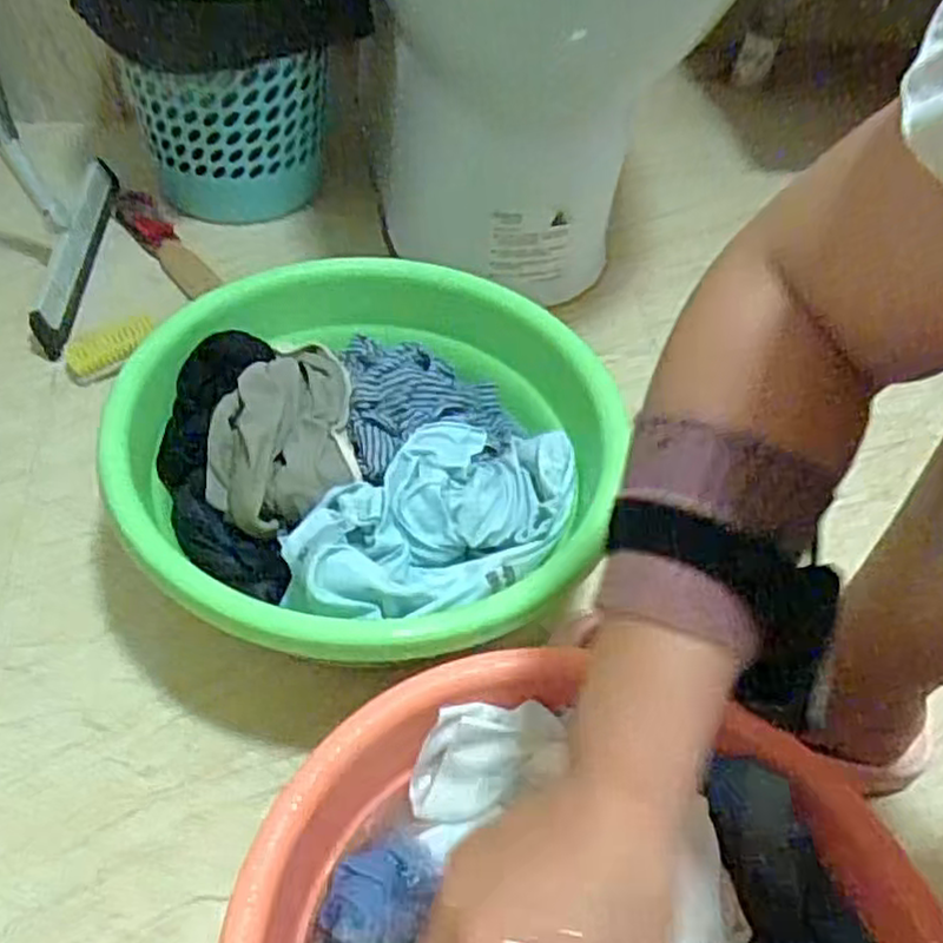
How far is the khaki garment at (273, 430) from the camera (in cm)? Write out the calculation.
Endpoints: (277, 352), (277, 539)
True size ~ 13.9 cm
Size in the image = 539 - 352 = 187 px
Focal length ~ 850 px
Distance from the camera = focal length * true size / size in the image = 850 * 13.9 / 187 = 63.2 cm
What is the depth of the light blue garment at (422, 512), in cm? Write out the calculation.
Endpoints: (282, 538), (562, 538)
True size ~ 19.4 cm
Size in the image = 562 - 282 = 280 px
Distance from the camera = focal length * true size / size in the image = 850 * 19.4 / 280 = 58.9 cm
